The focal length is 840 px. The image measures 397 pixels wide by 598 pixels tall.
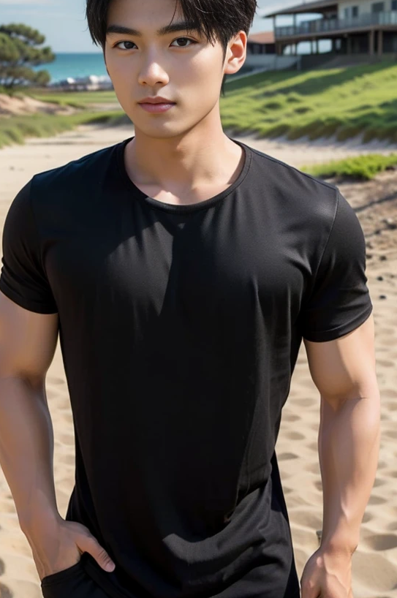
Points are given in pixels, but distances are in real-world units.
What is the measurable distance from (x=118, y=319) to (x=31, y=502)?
1.28ft

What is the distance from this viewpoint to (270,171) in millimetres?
1455

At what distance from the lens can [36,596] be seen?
120 inches

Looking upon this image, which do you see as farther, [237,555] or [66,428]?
[66,428]

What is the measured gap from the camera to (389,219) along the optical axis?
31.2ft

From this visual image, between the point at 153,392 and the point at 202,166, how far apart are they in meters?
0.40

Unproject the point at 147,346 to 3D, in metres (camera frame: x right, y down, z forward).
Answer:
(-0.08, 0.08, 1.37)

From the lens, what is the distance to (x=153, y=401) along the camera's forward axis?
139cm

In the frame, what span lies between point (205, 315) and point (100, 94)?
1987 inches

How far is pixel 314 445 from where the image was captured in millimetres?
4515

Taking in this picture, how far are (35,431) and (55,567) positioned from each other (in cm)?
24

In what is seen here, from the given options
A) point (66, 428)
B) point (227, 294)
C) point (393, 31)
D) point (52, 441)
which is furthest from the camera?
point (393, 31)

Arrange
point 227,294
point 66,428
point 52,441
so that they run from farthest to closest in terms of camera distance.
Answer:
point 66,428 → point 52,441 → point 227,294

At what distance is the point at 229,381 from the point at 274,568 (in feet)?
1.12

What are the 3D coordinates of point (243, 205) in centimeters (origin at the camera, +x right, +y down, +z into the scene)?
(8, -16, 141)

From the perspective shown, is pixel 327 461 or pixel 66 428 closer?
pixel 327 461

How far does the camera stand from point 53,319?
1.50 metres

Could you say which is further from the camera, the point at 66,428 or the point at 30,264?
the point at 66,428

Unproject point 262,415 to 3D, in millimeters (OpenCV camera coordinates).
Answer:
(109, 201, 1446)

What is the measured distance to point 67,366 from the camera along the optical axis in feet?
4.86

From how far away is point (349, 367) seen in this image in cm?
147

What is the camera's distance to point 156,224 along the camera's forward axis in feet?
4.55

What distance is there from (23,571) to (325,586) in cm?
208
